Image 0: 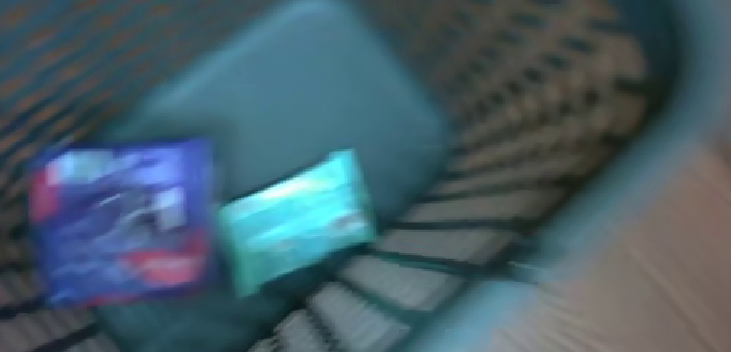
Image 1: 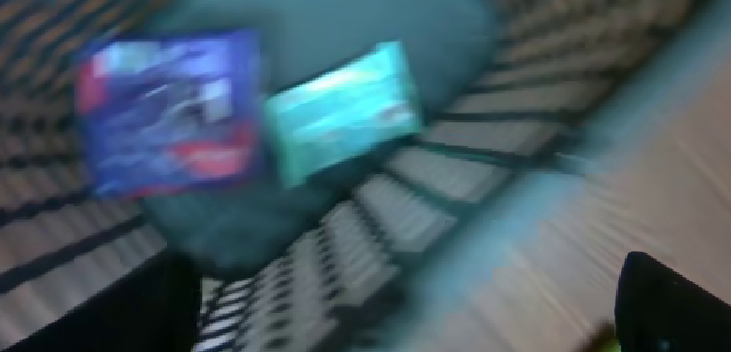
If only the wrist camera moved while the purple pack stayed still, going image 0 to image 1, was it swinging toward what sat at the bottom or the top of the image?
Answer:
the bottom
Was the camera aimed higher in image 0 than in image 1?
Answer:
yes
